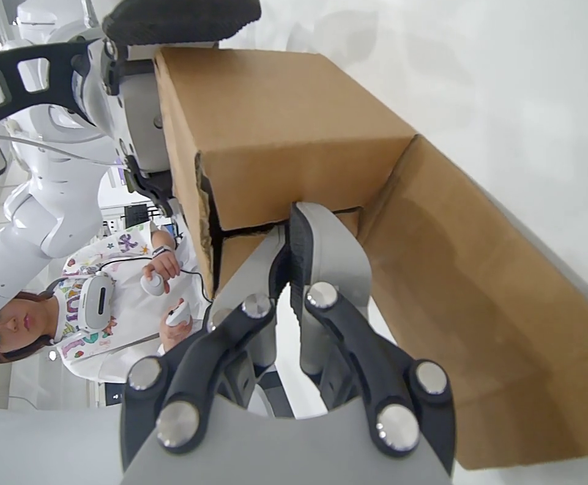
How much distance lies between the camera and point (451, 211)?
0.093m

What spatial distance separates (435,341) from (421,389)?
0.168 ft

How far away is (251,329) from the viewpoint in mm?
80

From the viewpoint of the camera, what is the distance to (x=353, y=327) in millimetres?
76

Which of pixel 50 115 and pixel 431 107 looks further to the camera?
pixel 50 115

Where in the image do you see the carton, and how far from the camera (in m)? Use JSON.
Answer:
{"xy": [278, 121], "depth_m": 0.095}

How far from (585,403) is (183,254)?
962 mm

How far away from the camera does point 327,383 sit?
87 mm

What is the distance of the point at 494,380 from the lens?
0.295ft

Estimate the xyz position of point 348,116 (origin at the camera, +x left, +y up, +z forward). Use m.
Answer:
(-0.020, 0.046, 0.103)

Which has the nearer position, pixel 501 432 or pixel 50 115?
pixel 501 432

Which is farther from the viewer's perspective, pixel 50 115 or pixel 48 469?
pixel 48 469

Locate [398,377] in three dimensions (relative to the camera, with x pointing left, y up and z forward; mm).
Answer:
(-24, -30, 66)

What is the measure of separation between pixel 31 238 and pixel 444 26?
556 mm

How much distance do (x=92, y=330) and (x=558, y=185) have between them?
3.240ft

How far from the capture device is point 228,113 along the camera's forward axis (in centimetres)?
9.5

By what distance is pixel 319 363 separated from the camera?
0.089 metres

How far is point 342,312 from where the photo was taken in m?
0.080
